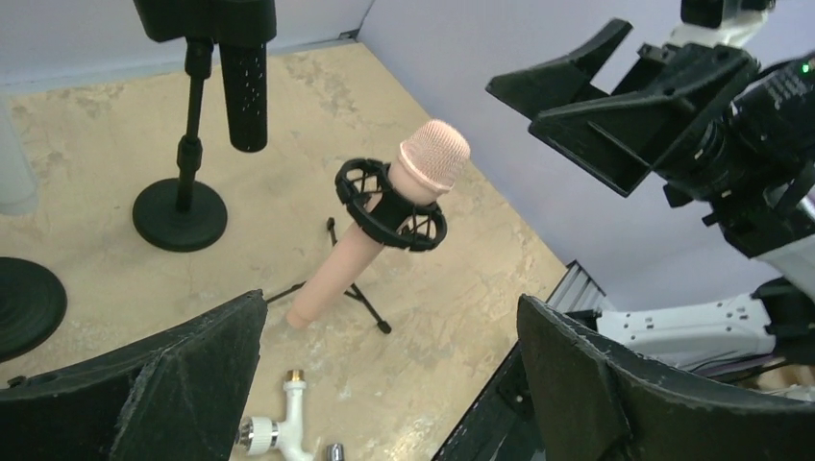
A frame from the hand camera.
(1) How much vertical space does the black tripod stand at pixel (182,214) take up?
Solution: ~273 millimetres.
